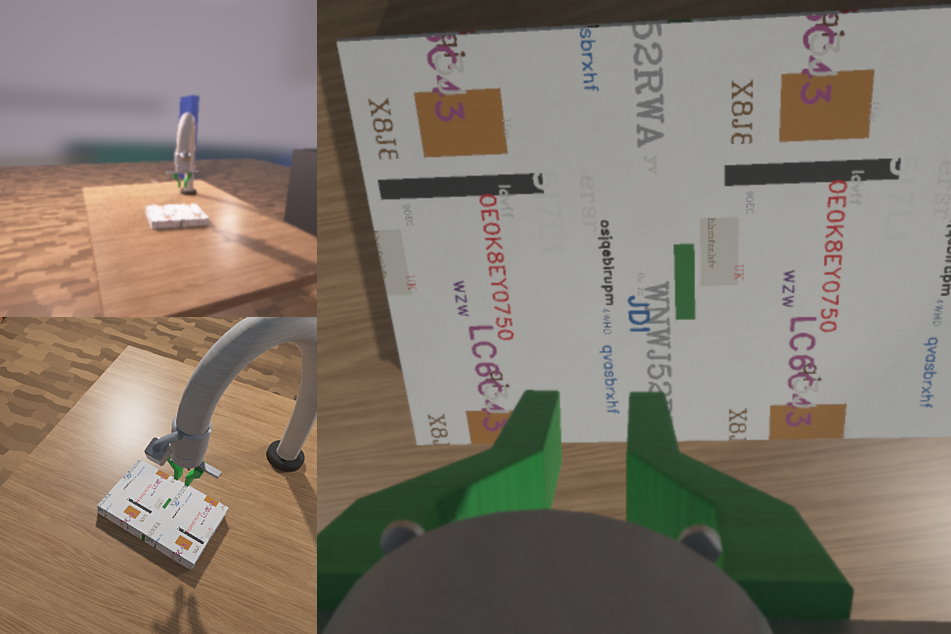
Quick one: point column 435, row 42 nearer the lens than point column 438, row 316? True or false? True
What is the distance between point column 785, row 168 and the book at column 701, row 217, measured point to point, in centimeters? 3.2 cm
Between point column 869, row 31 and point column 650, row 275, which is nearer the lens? Point column 869, row 31
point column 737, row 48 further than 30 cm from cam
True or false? False
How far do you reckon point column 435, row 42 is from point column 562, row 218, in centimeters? 6.9 cm
